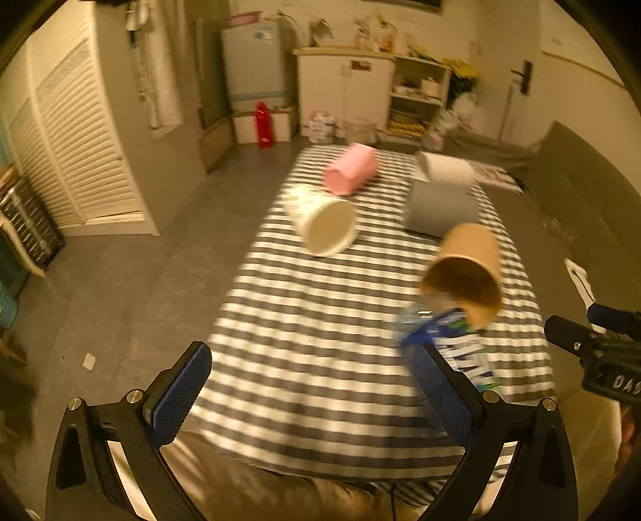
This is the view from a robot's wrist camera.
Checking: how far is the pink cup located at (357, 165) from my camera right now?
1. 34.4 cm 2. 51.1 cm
1.
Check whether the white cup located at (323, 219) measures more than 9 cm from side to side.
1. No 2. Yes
1.
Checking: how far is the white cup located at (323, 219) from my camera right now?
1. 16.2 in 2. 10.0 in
2.
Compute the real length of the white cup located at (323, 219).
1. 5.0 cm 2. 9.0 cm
2.
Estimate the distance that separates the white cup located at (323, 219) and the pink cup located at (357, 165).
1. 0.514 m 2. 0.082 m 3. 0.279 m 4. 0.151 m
4.
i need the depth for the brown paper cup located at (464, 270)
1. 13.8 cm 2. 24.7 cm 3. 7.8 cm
2.
